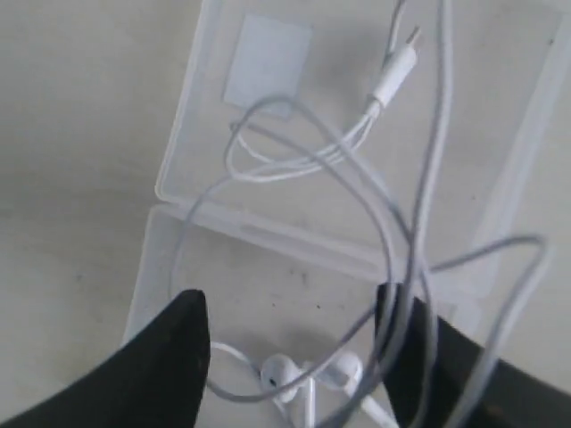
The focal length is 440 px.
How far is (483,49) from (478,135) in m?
0.03

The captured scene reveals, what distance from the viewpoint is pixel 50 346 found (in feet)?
0.60

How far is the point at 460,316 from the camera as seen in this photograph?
0.489ft

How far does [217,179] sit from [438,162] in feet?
0.25

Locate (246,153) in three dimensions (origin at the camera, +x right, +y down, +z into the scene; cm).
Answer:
(-1.4, -1.5, 15.7)

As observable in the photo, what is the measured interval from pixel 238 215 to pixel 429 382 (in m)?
0.09

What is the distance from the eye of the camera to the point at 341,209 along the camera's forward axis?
0.501 ft

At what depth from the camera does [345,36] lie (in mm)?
146

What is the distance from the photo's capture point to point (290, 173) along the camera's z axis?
0.15 m

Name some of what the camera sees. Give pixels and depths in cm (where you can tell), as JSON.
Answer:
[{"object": "white square sticker", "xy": [266, 60], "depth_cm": 15.2}, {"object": "plug", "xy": [393, 78], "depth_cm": 14.4}, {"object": "white earphone cable", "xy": [304, 165]}]

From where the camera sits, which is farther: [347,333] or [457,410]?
[347,333]

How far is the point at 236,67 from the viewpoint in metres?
0.15

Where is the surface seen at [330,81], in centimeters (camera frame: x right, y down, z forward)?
(1.6, -3.9, 14.9)

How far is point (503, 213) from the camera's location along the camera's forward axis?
0.469 feet

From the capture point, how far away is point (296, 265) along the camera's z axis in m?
0.16

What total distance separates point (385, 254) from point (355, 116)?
0.05 metres

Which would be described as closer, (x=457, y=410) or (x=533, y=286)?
(x=457, y=410)
